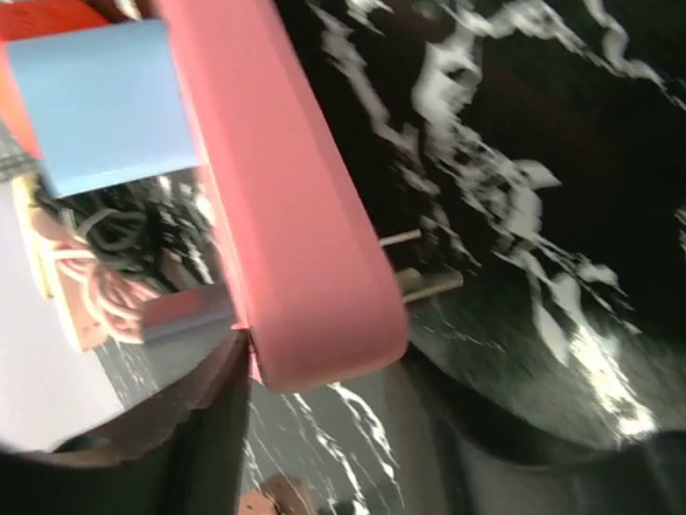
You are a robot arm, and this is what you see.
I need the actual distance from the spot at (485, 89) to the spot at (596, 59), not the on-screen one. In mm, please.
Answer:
About 26mm.
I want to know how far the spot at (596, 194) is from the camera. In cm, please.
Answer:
Looks like 11.5cm.
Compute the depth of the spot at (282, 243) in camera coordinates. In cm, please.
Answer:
Roughly 11.6cm from the viewpoint.
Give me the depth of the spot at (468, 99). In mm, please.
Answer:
Close to 131mm.
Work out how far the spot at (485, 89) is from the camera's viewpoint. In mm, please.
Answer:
About 126mm.
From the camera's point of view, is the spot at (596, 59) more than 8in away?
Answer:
No.
